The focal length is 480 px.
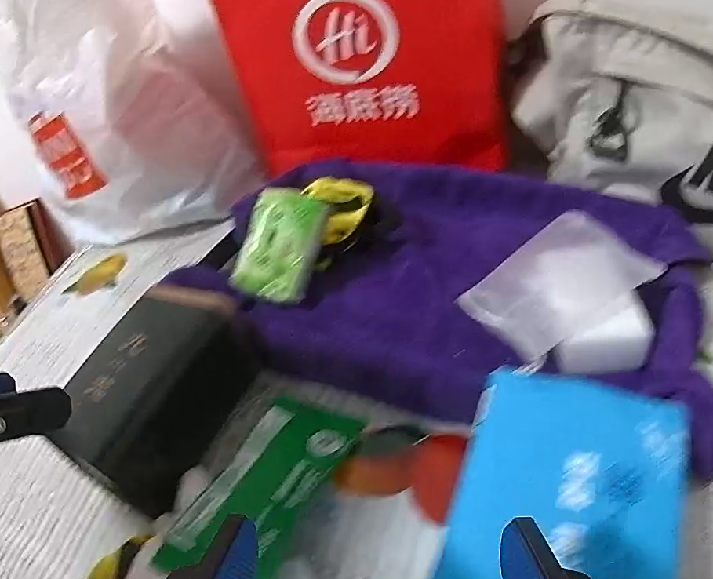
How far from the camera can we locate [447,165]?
15.51 inches

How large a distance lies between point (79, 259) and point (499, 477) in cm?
53.9

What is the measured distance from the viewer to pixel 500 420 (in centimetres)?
17.6

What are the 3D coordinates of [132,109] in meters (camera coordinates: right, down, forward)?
(-0.199, -0.172, 0.384)

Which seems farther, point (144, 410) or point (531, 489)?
point (144, 410)

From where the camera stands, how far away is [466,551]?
13.9cm

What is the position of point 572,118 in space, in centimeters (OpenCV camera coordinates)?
(16.6, -14.5, 34.3)

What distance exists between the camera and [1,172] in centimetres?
73.9

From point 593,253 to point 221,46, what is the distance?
0.463 metres

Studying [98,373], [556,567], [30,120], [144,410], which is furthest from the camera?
[30,120]

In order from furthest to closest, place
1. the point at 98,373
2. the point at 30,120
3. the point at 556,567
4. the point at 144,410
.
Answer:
the point at 30,120 → the point at 98,373 → the point at 144,410 → the point at 556,567

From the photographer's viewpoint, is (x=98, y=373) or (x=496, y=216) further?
(x=496, y=216)

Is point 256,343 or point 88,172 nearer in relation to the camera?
point 256,343

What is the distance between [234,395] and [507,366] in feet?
0.520

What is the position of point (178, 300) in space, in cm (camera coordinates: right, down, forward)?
(-10.6, 0.3, 27.6)

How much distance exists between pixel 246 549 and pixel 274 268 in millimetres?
238

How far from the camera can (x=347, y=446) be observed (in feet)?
0.794

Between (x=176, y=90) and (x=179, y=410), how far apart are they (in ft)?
1.064

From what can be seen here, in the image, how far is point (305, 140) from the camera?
445 mm

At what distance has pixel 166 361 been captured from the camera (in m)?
0.238

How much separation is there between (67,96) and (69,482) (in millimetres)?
331

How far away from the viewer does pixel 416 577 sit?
0.186m

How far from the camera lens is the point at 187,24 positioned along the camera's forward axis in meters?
0.493
